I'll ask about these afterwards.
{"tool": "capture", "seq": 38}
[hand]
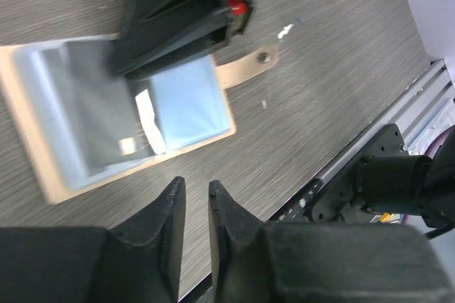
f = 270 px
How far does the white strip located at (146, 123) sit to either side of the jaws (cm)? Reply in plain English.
For the fingers to line up with the white strip located at (146, 123), the hand should shift 3.7cm to the left.
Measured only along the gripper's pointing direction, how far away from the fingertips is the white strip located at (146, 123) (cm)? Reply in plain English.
Moving straight along its axis, the tool tip reaches the level of the white strip located at (146, 123) after 6.3cm.
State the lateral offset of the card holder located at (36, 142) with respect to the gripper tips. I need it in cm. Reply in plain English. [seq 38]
Seen from the wrist camera, the card holder located at (36, 142) is offset from the fingertips by 9.9cm to the left.
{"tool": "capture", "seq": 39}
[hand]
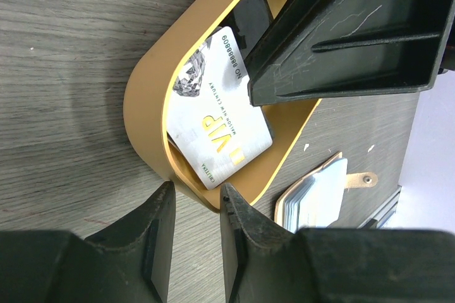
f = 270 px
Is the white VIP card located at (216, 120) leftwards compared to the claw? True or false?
False
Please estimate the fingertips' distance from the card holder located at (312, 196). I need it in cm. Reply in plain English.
Distance from the fingertips to the card holder located at (312, 196): 19.1cm.
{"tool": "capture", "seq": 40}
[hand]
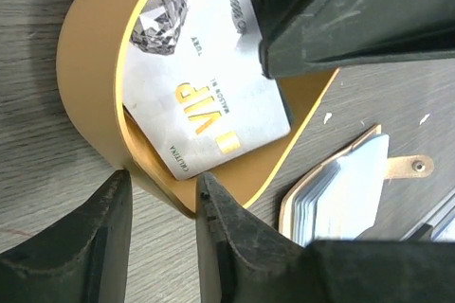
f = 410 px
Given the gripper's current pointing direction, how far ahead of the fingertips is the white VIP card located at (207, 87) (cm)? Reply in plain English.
Counting only the direction the gripper points, the white VIP card located at (207, 87) is ahead of the jaw tips by 2.2cm.
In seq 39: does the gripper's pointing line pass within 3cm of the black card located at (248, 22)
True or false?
False
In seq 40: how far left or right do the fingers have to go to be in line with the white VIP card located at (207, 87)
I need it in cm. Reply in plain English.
Relative to the jaws, the side-to-side position of the white VIP card located at (207, 87) is 1.7cm to the right.
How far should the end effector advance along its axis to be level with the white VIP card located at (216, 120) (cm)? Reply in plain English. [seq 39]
Along where the gripper points, the separation between its tips and the white VIP card located at (216, 120) is 3.4cm.
